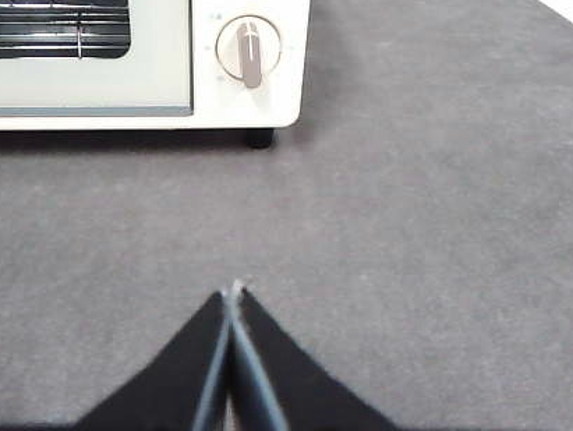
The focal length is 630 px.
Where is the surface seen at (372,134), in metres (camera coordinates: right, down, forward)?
(0.059, -0.056, 0.437)

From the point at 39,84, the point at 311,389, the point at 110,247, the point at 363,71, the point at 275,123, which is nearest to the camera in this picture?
the point at 311,389

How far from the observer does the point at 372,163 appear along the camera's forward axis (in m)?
0.406

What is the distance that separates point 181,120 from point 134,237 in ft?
0.269

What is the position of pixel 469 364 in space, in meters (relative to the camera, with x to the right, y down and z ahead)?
(0.077, 0.063, 0.281)

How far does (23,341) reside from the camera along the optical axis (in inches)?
10.38

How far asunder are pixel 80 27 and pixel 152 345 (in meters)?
0.176

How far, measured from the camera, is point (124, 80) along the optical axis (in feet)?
1.142

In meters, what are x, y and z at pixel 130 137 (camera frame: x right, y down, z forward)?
(-0.103, -0.051, 0.405)

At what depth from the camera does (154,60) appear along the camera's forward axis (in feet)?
1.127

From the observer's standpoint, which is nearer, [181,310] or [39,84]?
[181,310]

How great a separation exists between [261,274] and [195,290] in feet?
0.114

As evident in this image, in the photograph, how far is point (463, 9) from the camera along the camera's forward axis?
0.668m

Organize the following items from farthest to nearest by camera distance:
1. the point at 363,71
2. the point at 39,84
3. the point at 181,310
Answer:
the point at 363,71 > the point at 39,84 > the point at 181,310

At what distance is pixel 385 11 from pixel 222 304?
1.918 ft

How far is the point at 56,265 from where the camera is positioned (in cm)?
30.2

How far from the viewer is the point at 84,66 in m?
0.340

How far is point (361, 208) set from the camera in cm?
36.5

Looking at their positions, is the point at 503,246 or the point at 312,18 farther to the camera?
the point at 312,18

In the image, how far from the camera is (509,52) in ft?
1.902

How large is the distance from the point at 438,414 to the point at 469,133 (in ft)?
0.795

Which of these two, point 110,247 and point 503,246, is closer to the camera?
point 110,247

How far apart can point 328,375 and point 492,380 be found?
0.662ft
